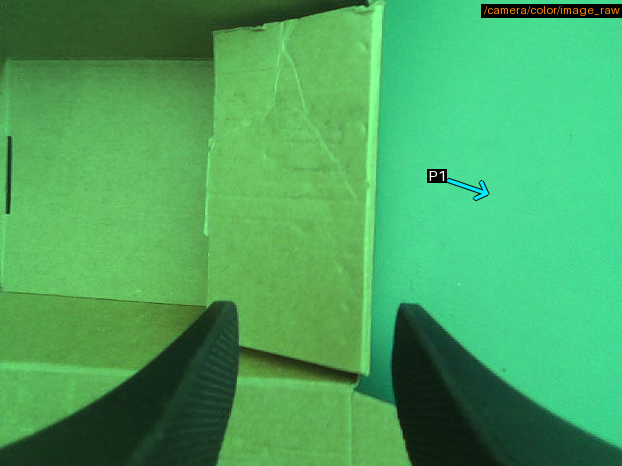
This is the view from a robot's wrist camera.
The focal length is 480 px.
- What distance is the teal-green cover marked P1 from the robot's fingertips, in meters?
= 0.256
